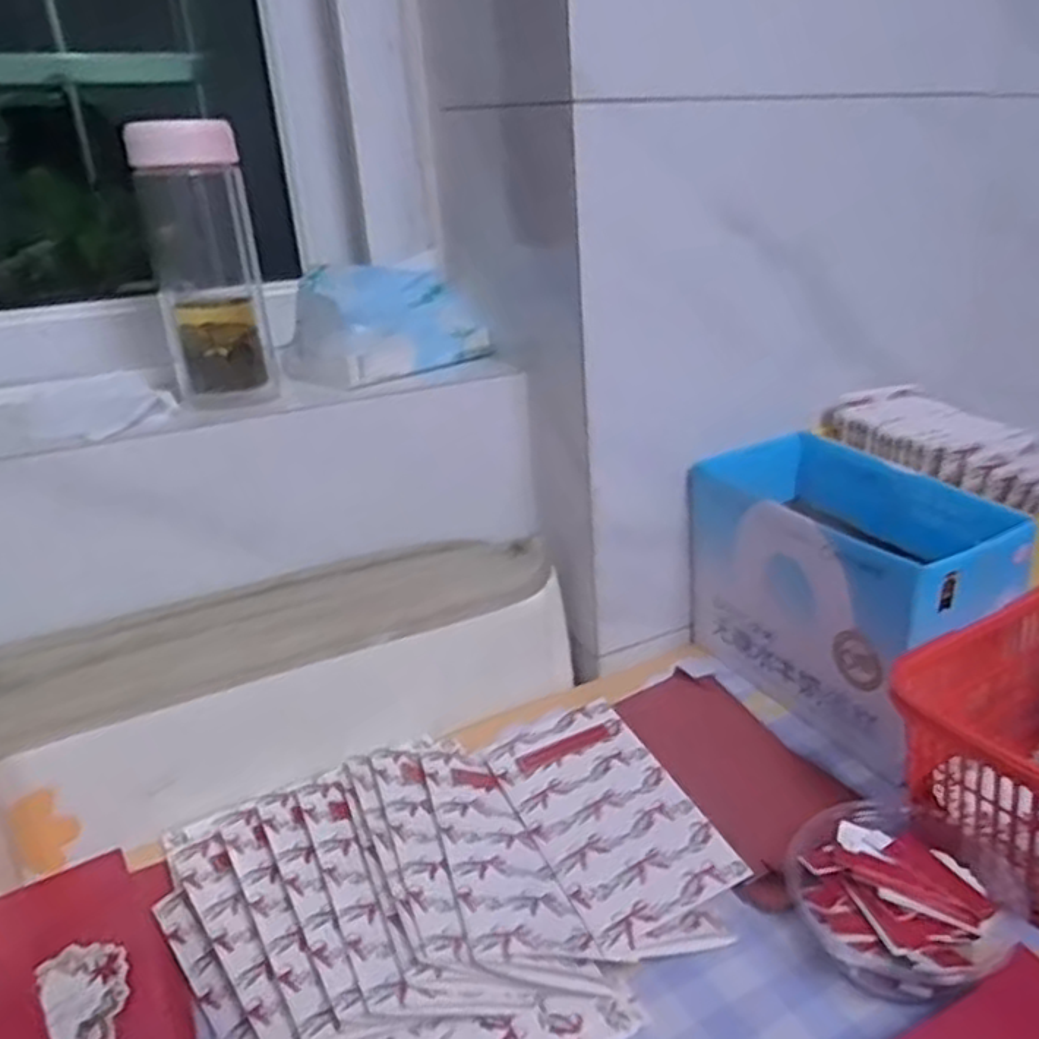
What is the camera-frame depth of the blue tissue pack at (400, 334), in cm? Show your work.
Edge pixels: (290, 343), (490, 342)
Actual size parallel to the image plane ~ 15.2 cm
Size in pixels = sqrt((490 - 290)**2 + (343 - 342)**2) = 200 px
Focal length ~ 920 px
Depth = focal length * actual size / size in pixels = 920 * 15.2 / 200 = 69.9 cm
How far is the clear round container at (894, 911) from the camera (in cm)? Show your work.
Edge pixels: (792, 899), (1022, 899)
Actual size parallel to the image plane ~ 11.9 cm
Size in pixels = 1022 - 792 = 230 px
Depth = focal length * actual size / size in pixels = 920 * 11.9 / 230 = 47.6 cm
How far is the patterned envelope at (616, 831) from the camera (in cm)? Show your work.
Edge pixels: (558, 713), (698, 951)
Actual size parallel to the image plane ~ 15.9 cm
Size in pixels = sqrt((698 - 558)**2 + (951 - 713)**2) = 276 px
Depth = focal length * actual size / size in pixels = 920 * 15.9 / 276 = 53.0 cm
